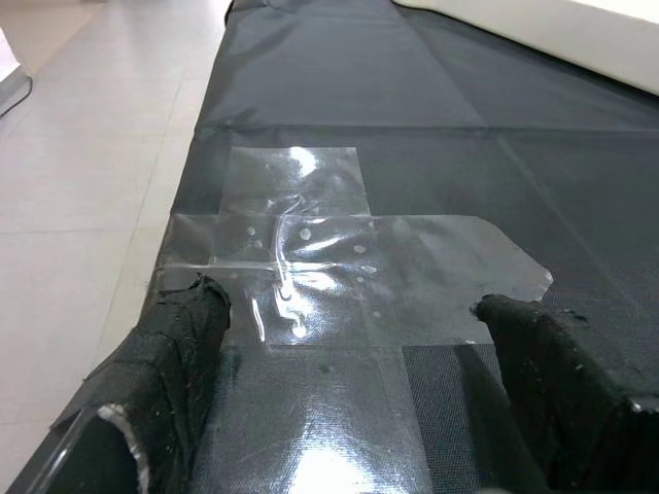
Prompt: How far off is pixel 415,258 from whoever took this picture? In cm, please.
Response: roughly 14.3 centimeters

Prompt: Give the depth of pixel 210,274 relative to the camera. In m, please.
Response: roughly 0.134 meters

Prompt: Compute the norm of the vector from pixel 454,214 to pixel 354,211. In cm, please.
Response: roughly 4.0 centimeters

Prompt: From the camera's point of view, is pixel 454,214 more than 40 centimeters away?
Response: no

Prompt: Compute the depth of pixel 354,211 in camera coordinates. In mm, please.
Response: roughly 162 millimeters

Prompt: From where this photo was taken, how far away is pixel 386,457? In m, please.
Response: roughly 0.096 meters

